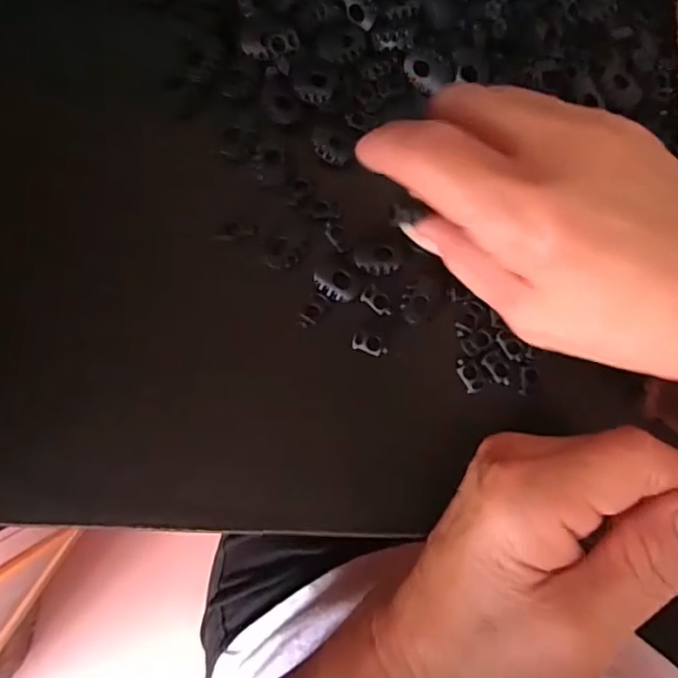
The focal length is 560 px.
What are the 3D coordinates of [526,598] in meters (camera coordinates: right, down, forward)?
(0.057, 0.077, 0.180)

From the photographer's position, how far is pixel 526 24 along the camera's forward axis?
0.230 metres

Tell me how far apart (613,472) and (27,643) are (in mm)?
1084

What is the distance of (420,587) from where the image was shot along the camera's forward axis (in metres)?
0.211

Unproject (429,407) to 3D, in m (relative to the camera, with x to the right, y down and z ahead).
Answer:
(0.088, 0.062, 0.546)

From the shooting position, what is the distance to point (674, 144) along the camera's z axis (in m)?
0.237

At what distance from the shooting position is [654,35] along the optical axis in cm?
23.7

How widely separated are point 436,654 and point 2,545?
1.801 feet

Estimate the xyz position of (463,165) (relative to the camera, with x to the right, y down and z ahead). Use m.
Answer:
(0.036, -0.050, 0.153)

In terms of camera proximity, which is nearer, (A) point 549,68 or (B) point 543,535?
(B) point 543,535

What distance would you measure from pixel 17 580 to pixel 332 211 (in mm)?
688

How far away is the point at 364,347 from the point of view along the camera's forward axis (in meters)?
0.245

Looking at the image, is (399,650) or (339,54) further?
(339,54)

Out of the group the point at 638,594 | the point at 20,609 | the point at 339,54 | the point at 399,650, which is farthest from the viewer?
the point at 20,609

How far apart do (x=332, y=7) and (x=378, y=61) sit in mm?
30

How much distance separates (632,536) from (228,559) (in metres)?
0.354

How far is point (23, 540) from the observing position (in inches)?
25.87

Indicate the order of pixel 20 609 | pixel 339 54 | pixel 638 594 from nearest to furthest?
1. pixel 638 594
2. pixel 339 54
3. pixel 20 609

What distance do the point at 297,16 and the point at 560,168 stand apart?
0.151 m

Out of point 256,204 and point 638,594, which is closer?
point 638,594

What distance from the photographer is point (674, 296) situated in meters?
0.150

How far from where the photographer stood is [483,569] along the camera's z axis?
0.612ft

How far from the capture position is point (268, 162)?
24.5 centimetres
